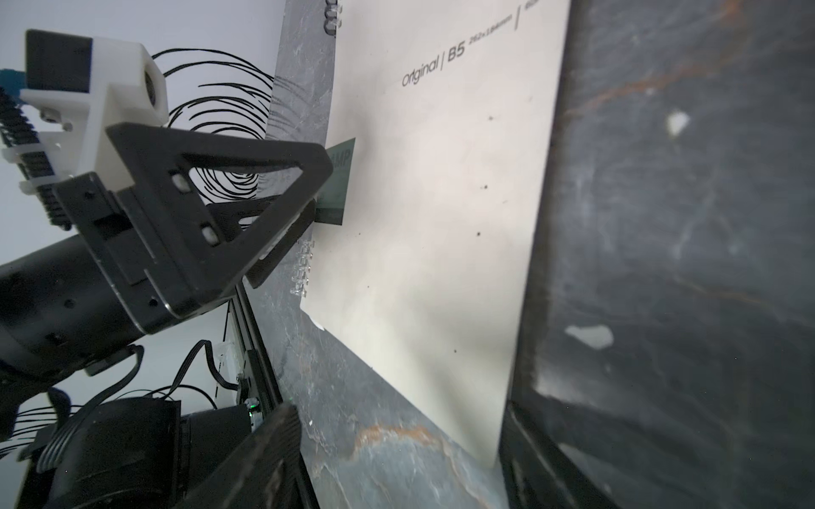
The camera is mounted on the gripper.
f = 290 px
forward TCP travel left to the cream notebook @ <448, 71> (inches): 3.1
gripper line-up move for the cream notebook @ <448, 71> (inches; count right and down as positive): [0.8, -3.9]
